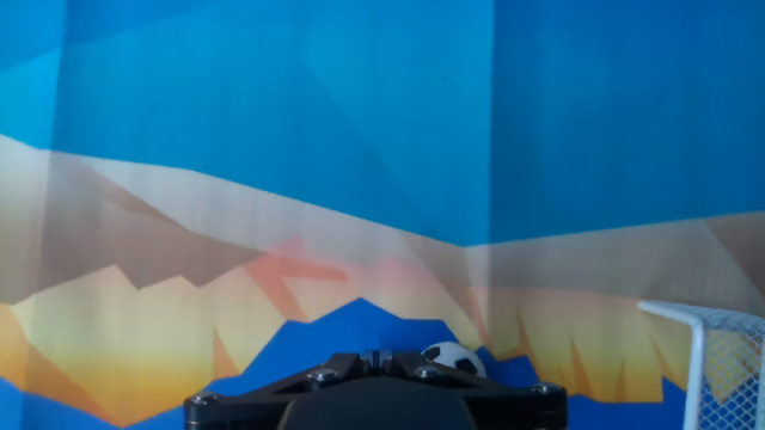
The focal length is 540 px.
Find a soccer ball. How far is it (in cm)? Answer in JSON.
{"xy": [450, 354], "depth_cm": 25.6}
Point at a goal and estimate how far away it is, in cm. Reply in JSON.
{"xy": [726, 366], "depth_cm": 26.5}
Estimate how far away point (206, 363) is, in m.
0.275
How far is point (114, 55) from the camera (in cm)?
28.8
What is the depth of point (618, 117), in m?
0.277
